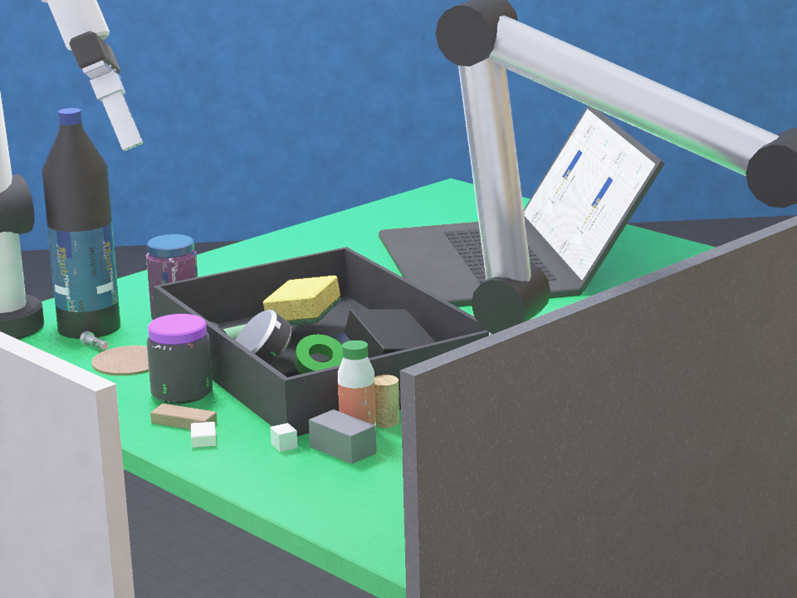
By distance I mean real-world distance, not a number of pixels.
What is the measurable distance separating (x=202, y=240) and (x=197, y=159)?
0.880 feet

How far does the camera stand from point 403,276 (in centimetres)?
264.7

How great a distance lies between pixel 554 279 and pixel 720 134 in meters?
0.72

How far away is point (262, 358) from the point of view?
2.27m

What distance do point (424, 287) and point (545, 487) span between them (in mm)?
763

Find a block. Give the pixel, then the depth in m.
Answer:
(284, 437), 2.090 m

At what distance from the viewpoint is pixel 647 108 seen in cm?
192.3

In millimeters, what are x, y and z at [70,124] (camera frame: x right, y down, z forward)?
(-439, -232, 2383)

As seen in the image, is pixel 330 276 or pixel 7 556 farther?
pixel 330 276

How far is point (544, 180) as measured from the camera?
9.385 feet

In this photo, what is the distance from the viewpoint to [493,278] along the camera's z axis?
81.25 inches

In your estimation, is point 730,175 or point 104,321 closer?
point 104,321

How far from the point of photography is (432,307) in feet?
7.76

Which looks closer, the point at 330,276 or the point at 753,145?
the point at 753,145

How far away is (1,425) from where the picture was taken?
5.081 ft

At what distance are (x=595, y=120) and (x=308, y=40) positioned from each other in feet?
9.23

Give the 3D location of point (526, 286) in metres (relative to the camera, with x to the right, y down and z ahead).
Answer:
(0.149, -0.014, 2.069)

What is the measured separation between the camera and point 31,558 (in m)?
1.57
